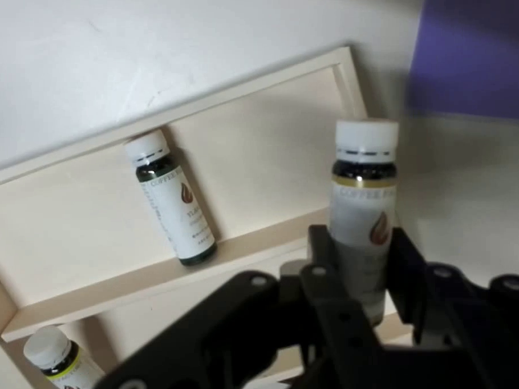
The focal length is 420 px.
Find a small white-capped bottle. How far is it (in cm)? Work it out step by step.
Pixel: (363, 194)
Opposite edges: (328, 218), (397, 225)
Size in pixels = √((397 − 328)² + (225 − 218)²) = 69 px
Physical size ≈ 2.7 cm
Depth = focal length × physical size / size in pixels = 420 × 2.7 / 69 = 16.4 cm
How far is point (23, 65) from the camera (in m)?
0.225
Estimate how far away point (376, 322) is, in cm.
16.3
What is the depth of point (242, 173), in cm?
24.8
